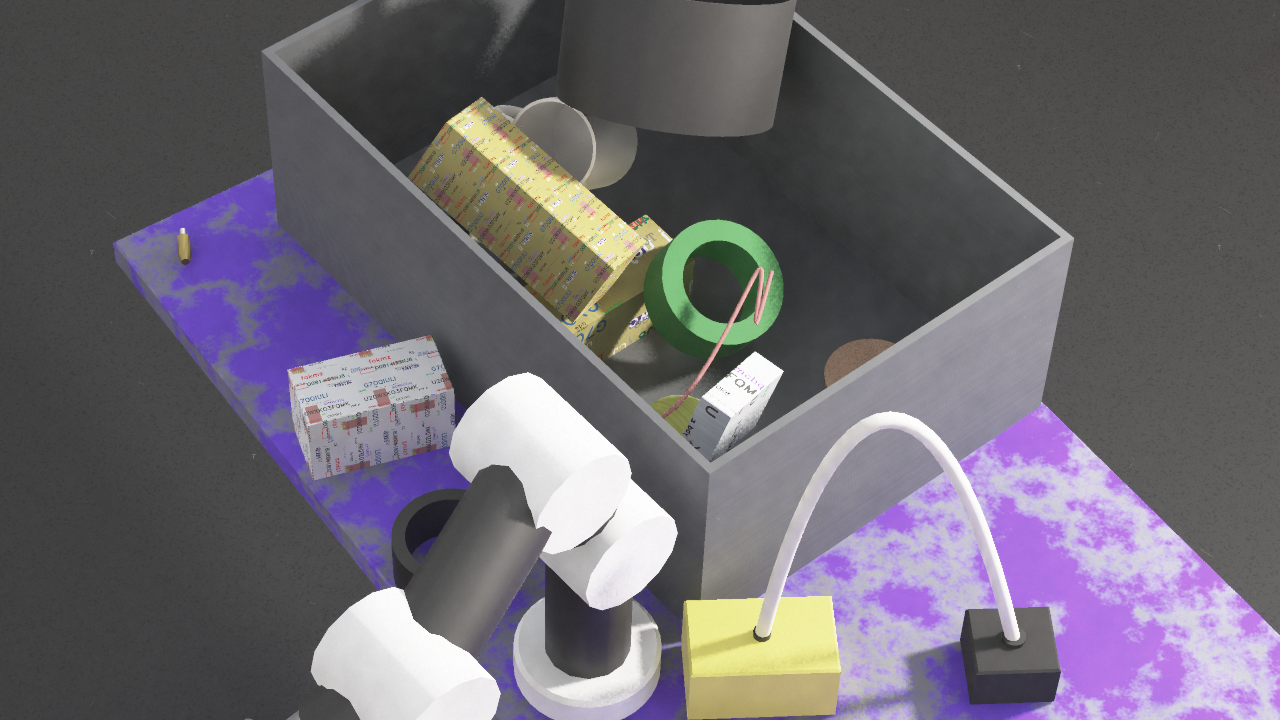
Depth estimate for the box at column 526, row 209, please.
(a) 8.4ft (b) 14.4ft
(a)
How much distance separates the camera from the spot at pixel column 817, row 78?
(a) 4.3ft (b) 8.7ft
(b)
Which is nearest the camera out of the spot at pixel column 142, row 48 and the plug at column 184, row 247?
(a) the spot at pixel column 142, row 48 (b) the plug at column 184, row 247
(b)
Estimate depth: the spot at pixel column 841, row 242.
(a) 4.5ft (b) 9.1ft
(b)
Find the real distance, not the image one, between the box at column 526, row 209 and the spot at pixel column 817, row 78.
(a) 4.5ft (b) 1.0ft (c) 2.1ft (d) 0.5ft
(b)
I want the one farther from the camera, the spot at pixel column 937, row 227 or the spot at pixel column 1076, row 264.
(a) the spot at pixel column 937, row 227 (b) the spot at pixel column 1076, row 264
(b)
